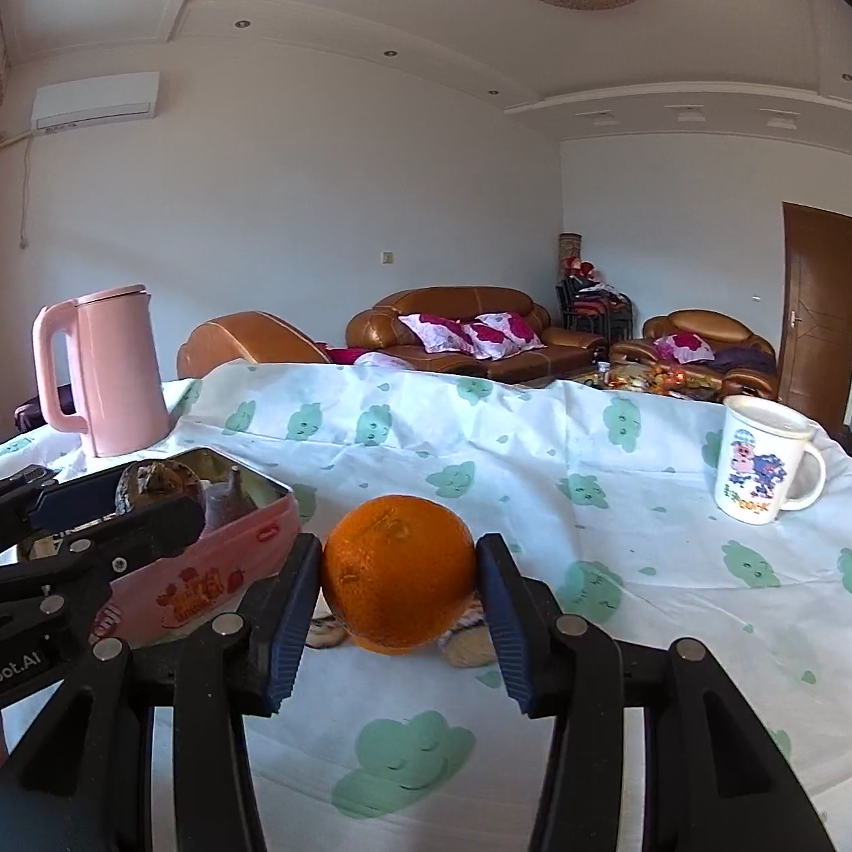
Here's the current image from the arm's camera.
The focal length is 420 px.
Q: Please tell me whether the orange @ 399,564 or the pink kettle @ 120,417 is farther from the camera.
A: Of the orange @ 399,564 and the pink kettle @ 120,417, the one sitting further away is the pink kettle.
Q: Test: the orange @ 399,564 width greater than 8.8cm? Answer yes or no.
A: No.
